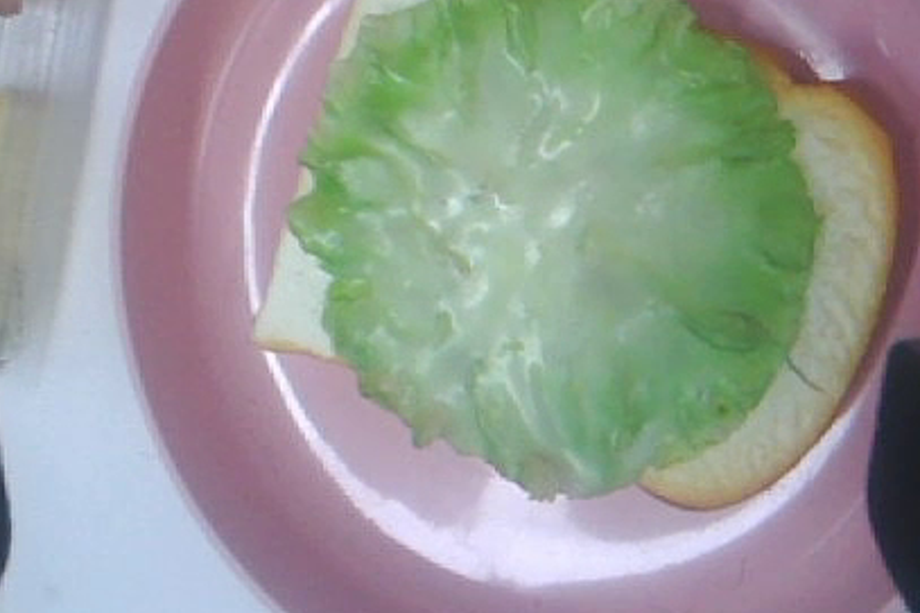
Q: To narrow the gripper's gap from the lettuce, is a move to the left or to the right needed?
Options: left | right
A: right
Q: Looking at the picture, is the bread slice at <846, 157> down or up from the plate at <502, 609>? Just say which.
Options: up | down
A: up
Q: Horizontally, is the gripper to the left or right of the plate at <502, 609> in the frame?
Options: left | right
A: left
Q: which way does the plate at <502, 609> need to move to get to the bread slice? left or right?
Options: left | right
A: right
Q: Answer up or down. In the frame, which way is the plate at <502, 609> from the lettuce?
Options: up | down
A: down
